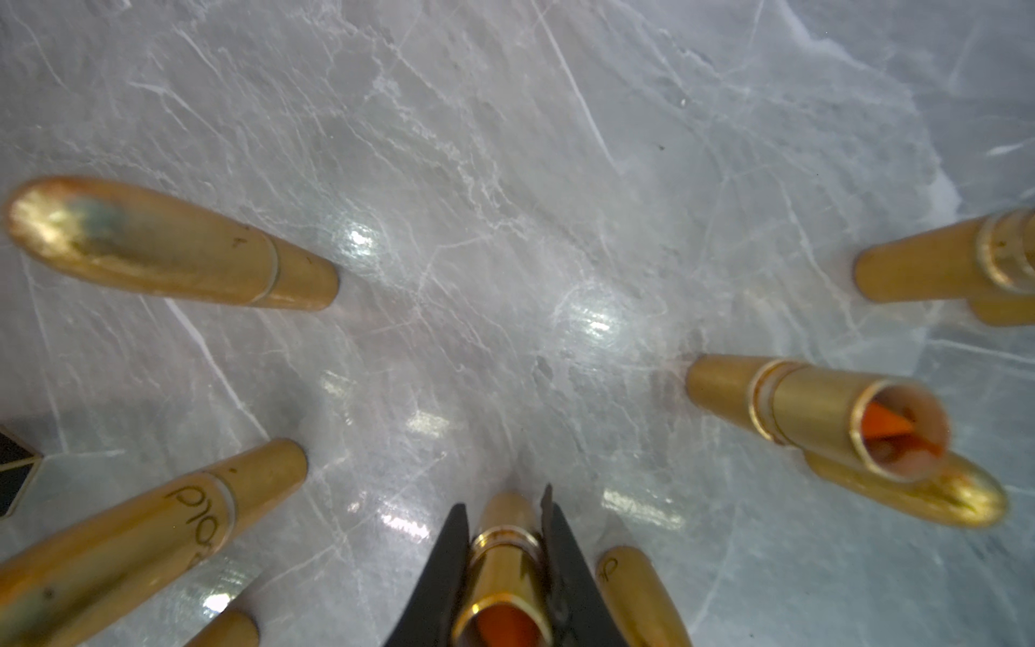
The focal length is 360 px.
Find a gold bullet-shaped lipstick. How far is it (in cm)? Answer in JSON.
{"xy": [116, 234], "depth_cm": 5.9}
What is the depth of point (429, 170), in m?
0.126
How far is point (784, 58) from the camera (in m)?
0.124
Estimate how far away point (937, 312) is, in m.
0.118
